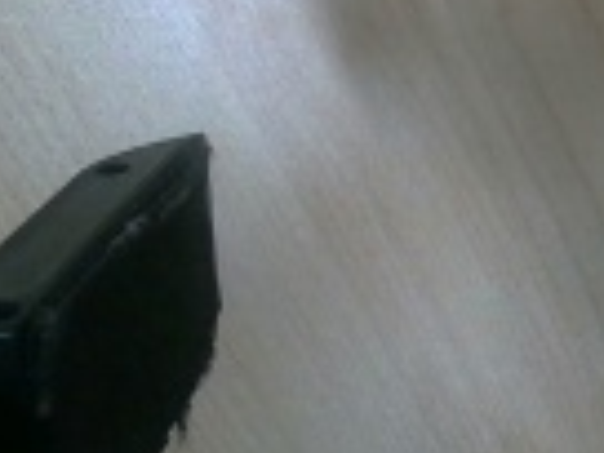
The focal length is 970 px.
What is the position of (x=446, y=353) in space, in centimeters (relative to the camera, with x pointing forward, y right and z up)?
(16.1, 2.4, -2.1)

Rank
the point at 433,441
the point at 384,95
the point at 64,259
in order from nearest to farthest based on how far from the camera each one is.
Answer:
the point at 64,259 → the point at 384,95 → the point at 433,441

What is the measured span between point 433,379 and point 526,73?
55 millimetres

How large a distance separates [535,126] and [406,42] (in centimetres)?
2.3

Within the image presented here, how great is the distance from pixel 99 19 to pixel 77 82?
0.41 inches

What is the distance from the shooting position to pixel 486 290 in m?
0.156

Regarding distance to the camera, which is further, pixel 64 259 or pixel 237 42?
pixel 237 42

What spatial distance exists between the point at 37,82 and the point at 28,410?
3.62 inches

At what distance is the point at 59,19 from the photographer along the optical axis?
0.489 ft

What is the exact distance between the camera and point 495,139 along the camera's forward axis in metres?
0.145

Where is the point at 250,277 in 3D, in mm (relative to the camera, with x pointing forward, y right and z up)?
(161, -8, -8)

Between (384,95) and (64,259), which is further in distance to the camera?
(384,95)

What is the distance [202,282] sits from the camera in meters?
0.102

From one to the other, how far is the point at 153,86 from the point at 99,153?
1.4 cm

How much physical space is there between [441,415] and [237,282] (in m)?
0.042

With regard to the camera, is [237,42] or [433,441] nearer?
[237,42]

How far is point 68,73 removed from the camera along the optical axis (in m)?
0.152

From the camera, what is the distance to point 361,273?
6.22 inches

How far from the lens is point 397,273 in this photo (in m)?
0.157

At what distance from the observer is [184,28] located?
0.146m

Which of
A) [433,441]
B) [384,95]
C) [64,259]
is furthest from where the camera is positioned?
[433,441]

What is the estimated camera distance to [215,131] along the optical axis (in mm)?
152

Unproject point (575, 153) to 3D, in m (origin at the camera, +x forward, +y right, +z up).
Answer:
(0.144, 0.042, 0.011)
